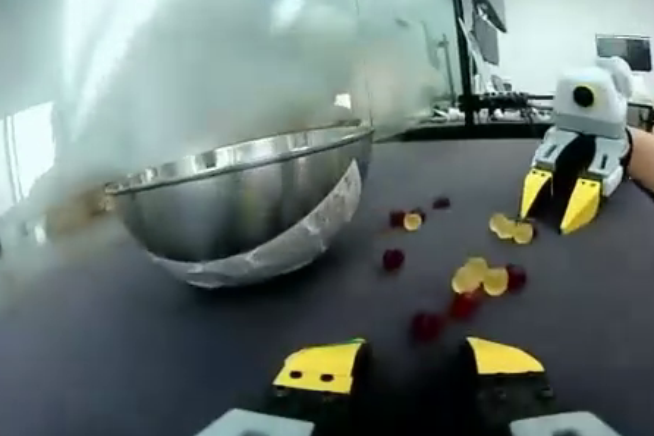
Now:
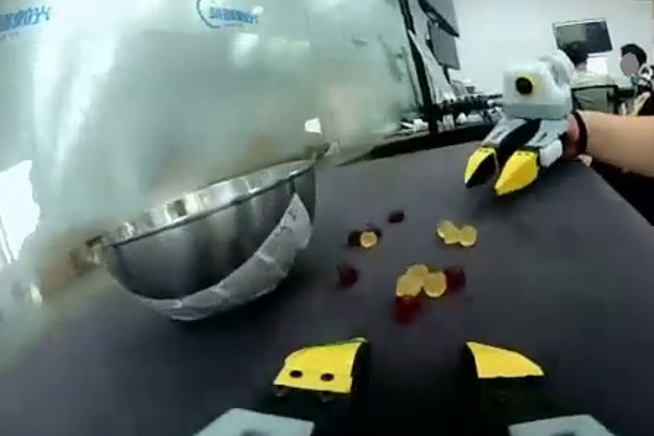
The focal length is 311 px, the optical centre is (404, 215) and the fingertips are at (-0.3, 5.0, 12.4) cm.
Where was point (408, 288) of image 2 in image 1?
[466, 283]
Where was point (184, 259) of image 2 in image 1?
[210, 217]
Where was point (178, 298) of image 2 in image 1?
[198, 262]
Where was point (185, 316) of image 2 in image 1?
[203, 282]
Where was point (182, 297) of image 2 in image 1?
[204, 260]
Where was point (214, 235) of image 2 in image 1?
[250, 194]
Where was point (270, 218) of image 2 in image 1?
[318, 182]
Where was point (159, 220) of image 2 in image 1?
[184, 171]
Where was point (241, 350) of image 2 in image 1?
[266, 331]
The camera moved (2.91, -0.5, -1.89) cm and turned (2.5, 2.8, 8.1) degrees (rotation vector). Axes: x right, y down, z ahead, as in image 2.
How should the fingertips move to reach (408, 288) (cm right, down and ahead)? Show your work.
Match in image 1: (466, 283)
Lens distortion: small
Without the rotation = (466, 283) rotated by (-2.5, -2.8, -8.1) degrees = (461, 288)
Shift in x = 461 - 408 = 53 px
Pixels from centre = 461 - 404 = 57 px
Depth = (focal length · move right - pixels from centre · move ahead) / shift = (311 · 2.91 - 57 · (-1.89)) / 53 = (905.01 - (-107.73)) / 53 = 1012.74 / 53 = 19.1 cm
Right of the camera = (x - centre x) · depth / focal length = (408 - 404) · 19.1 / 311 = 0.2 cm
Down from the camera = (y - centre y) · depth / focal length = (288 - 215) · 19.1 / 311 = 4.5 cm
From the fingertips = (right, down, depth) - fingertips = (0.2, 4.5, 19.1) - (-0.3, 5.0, 12.4) = (0.5, -0.5, 6.7) cm
If I closed now, would that point be between the fingertips? no
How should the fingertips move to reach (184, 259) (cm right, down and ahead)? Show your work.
Match in image 1: (210, 217)
Lens distortion: too large to triangulate
Depth by eye ≈ 13.9 cm
Right of the camera ≈ -12.2 cm
Down from the camera ≈ 2.4 cm
From the fingertips = (right, down, depth) - fingertips = (-12.2, 2.4, 13.9) - (-0.3, 5.0, 12.4) = (-11.9, -2.6, 1.5) cm
If I closed now, would that point be between the fingertips? no
